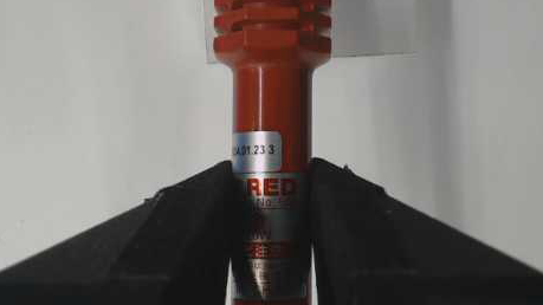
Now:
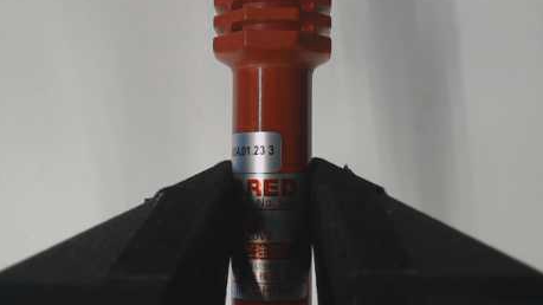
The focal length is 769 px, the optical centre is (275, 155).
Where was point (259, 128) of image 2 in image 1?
moved
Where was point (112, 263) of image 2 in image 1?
on the gripper
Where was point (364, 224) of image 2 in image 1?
on the gripper
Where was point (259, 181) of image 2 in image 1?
moved
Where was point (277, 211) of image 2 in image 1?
moved
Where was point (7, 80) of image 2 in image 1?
hidden
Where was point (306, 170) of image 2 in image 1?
on the gripper
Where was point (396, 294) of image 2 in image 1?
on the gripper
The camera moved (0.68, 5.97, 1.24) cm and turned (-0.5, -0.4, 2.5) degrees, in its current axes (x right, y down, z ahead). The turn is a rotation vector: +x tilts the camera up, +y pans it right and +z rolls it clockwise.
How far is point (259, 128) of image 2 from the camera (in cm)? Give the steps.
Match in image 1: it moved, so can't triangulate
Depth by eye ≈ 15.3 cm
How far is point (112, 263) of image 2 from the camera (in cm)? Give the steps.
Match in image 1: it moves with the camera, so can't triangulate
Depth by eye ≈ 9.2 cm
